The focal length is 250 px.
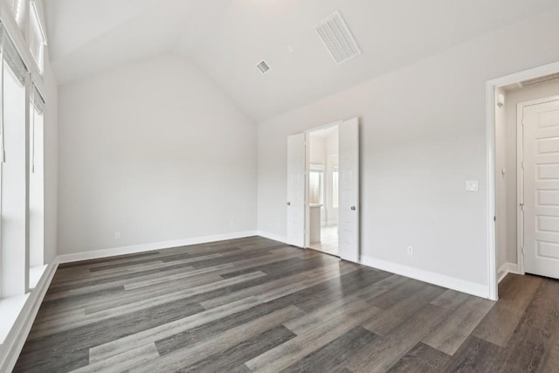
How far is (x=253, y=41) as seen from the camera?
4273 millimetres

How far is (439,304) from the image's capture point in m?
2.68

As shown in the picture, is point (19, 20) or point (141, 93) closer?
point (19, 20)

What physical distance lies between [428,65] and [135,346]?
4385 millimetres

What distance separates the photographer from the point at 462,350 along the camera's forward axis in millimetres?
1921

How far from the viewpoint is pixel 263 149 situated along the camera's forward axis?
6.33 metres

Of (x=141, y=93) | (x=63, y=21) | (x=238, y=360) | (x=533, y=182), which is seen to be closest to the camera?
(x=238, y=360)

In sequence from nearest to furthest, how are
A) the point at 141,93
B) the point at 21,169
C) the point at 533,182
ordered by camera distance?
1. the point at 21,169
2. the point at 533,182
3. the point at 141,93

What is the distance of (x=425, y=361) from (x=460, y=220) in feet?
6.15

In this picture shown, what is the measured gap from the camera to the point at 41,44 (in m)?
2.81

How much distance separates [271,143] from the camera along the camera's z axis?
610 centimetres

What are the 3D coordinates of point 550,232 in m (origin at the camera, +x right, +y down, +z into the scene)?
(3.68, 0.63, 3.41)

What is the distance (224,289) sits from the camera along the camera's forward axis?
3080 mm

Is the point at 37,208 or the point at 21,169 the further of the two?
the point at 37,208

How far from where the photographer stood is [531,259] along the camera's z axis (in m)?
3.55

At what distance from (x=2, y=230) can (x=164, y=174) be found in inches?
117

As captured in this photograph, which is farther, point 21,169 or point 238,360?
point 21,169

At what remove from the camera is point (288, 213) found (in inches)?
217

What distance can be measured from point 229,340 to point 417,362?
1425 mm

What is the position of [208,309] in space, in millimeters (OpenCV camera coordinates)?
(-730, 1264, 2580)

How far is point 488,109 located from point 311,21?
2484mm

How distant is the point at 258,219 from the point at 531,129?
5301mm

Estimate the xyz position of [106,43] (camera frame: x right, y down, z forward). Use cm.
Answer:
(-233, -194, 340)
